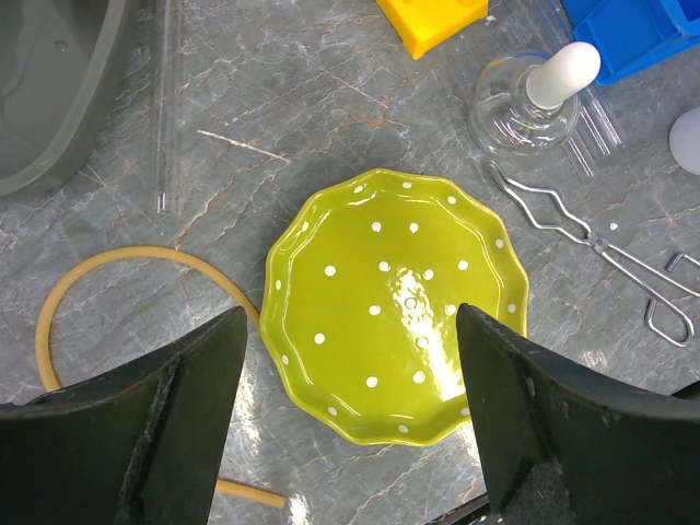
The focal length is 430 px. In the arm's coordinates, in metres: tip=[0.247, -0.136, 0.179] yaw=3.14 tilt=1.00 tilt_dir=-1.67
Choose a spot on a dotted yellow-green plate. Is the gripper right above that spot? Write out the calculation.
Dotted yellow-green plate: at (373, 268)
Going straight down, the gripper lands at: (321, 316)
Gap right in the image ≈ 0.038 m
Gap up in the image ≈ 0.034 m
Image right, in the arm's axes = (cos(yaw), sin(yaw)) = (cos(3.14), sin(3.14)) = (-1.000, 0.002)
Image up, in the arm's axes = (-sin(yaw), cos(yaw)) = (-0.002, -1.000)
Move = gap right × image right + gap up × image up = 0.038 × (-1.000, 0.002) + 0.034 × (-0.002, -1.000) = (-0.038, -0.034) m
New position = tip + move = (0.247, -0.136) + (-0.038, -0.034) = (0.209, -0.170) m
Distance to move = √((-0.038)² + (-0.034)²) = 0.051 m
Lined up (within 0.02 m)? 0.051 ≥ 0.02, so no
